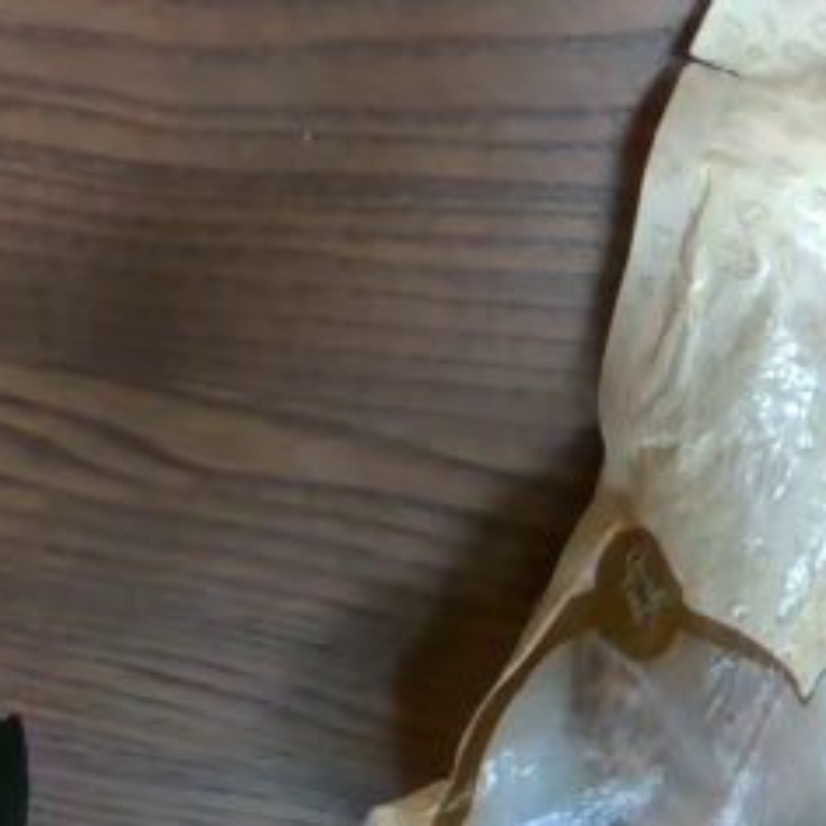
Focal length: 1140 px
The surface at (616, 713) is 3.4cm above the table.
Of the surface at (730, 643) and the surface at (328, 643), the surface at (328, 643) is lower.
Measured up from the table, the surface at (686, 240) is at 2.6cm.
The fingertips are 11.8cm off the table.
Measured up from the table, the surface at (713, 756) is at 4.1cm.
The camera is 20.6cm above the table.
